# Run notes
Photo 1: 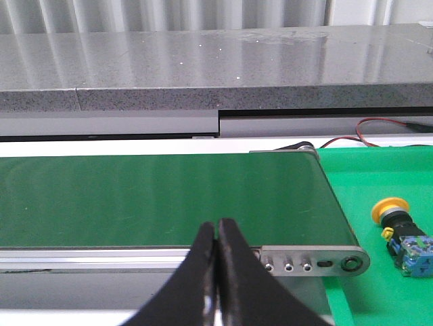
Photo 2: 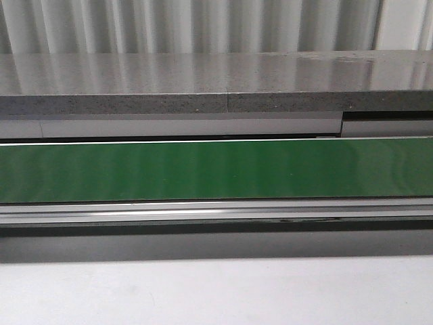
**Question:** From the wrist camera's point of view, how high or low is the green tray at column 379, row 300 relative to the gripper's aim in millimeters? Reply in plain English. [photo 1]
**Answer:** Offset is 148 mm down.

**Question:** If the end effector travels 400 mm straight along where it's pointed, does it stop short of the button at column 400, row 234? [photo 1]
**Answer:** no

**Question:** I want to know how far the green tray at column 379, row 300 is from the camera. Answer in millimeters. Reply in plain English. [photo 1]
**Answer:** 291 mm.

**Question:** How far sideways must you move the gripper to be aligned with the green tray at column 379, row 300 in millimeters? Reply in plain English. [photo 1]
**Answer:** Roughly 139 mm to the right.

